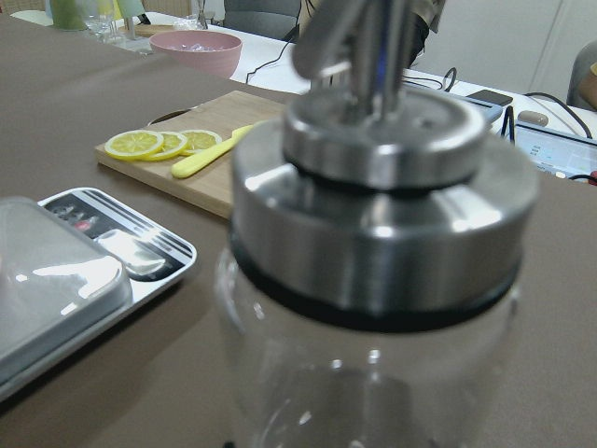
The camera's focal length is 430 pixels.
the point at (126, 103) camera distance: 589 millimetres
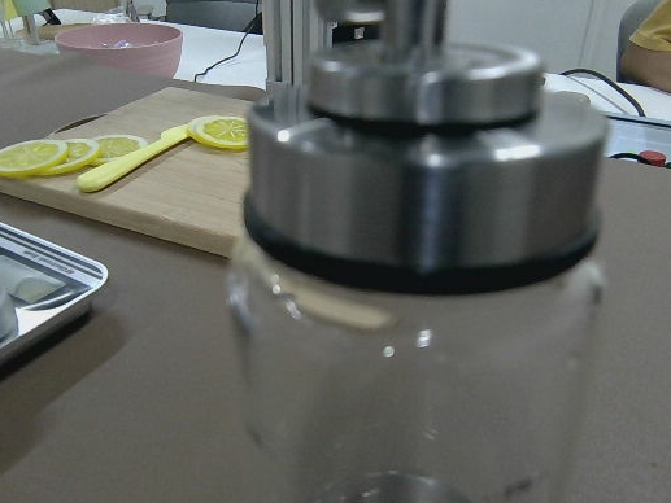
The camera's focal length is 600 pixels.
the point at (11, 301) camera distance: 285 millimetres
